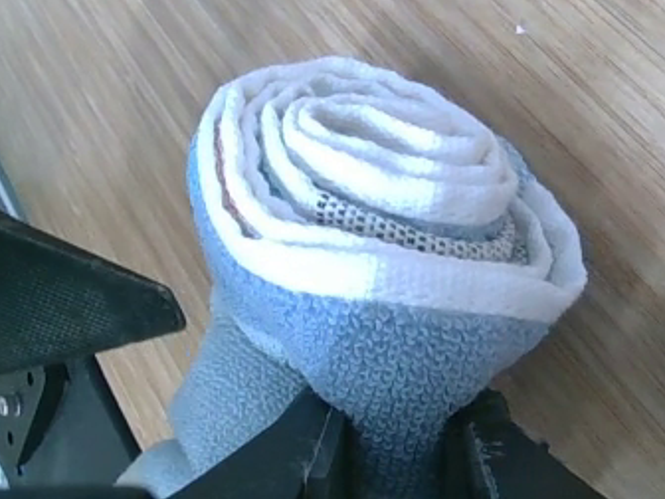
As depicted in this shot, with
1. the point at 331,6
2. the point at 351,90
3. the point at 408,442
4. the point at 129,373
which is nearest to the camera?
the point at 408,442

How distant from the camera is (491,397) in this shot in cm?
12.1

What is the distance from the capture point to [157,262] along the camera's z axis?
258 millimetres

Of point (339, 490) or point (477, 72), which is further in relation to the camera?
point (477, 72)

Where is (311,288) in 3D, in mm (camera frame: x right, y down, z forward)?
(-3, 5, 108)

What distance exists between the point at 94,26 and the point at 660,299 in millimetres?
222

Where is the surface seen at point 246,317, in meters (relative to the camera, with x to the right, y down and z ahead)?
(-0.014, 0.011, 0.127)

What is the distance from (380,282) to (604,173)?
0.180 ft

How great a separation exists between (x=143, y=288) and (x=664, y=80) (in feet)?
0.41

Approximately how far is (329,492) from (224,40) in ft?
0.53

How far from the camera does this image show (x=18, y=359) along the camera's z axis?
19.9cm

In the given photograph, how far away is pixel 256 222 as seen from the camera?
115 mm

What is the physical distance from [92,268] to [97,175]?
0.346ft

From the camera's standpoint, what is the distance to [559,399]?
0.14 m

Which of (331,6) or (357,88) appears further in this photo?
(331,6)

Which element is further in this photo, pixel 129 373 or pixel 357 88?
pixel 129 373

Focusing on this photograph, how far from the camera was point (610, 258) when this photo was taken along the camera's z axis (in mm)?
134

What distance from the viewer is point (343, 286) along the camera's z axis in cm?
10.5

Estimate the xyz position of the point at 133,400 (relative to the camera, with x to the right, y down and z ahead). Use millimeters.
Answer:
(-69, 53, 277)

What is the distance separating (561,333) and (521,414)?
0.065 ft

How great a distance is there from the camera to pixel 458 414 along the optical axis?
4.45 inches

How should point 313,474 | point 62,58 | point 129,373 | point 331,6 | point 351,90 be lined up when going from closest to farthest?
1. point 313,474
2. point 351,90
3. point 331,6
4. point 129,373
5. point 62,58

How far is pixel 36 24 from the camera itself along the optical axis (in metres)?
0.32
